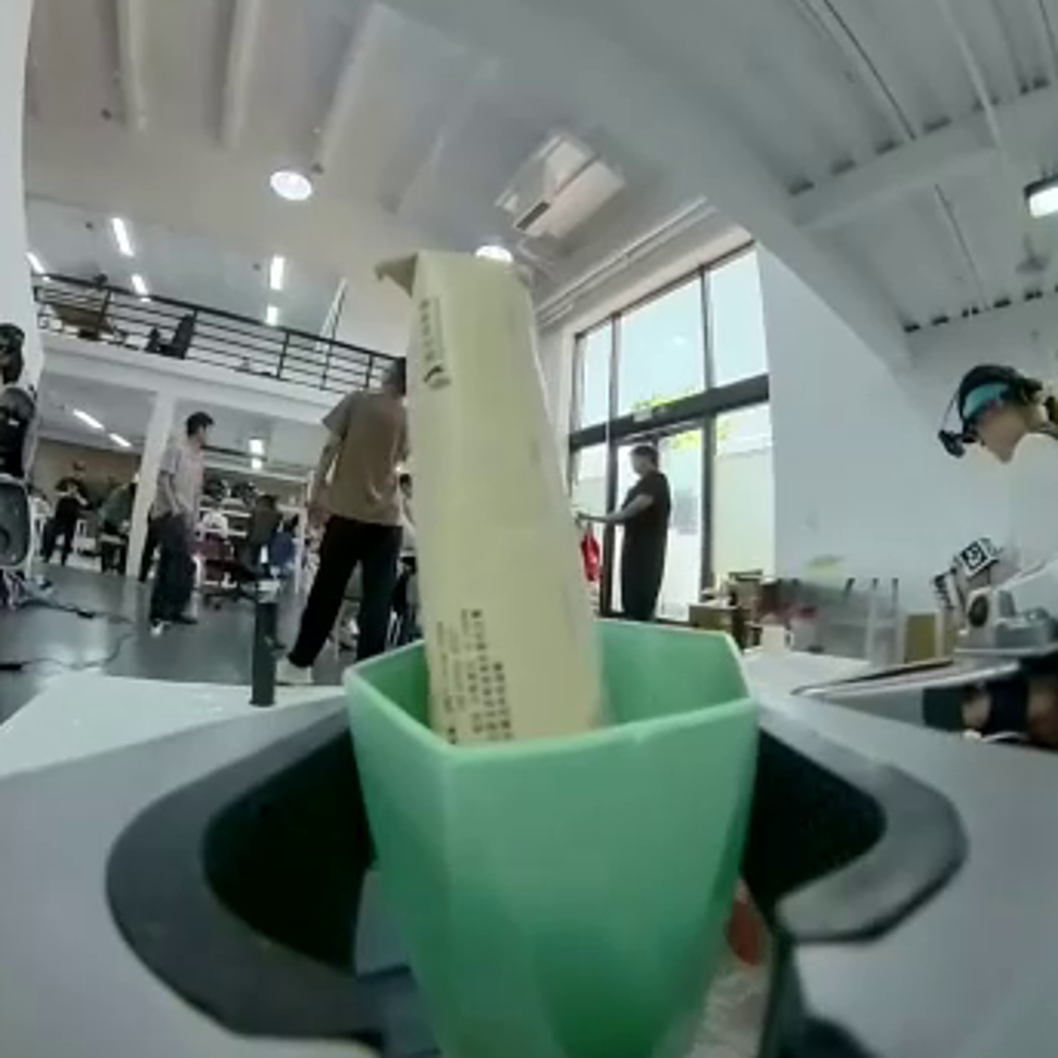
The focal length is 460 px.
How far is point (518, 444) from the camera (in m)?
0.109
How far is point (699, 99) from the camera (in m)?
1.521
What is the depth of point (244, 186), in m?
5.069
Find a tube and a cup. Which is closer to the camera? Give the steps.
Tube: pixel (499, 502), depth ≈ 10.3 cm
Cup: pixel (555, 871), depth ≈ 7.0 cm
Comparison: 7.0 < 10.3
Closer: cup
